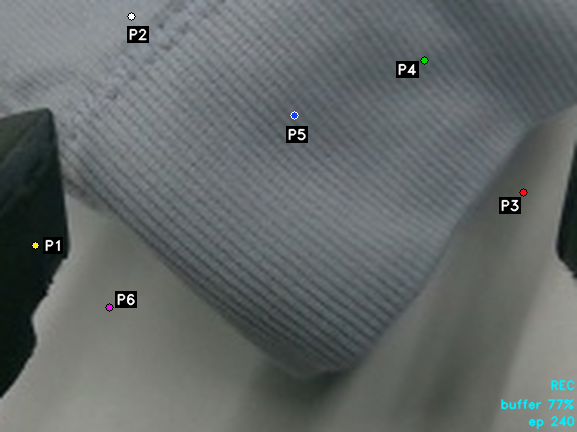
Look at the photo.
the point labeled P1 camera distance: 0.087 meters
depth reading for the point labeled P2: 0.108 meters
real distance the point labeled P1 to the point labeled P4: 0.067 meters
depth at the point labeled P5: 0.106 meters
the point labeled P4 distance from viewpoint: 0.110 meters
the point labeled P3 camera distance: 0.142 meters
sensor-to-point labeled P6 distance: 0.146 meters
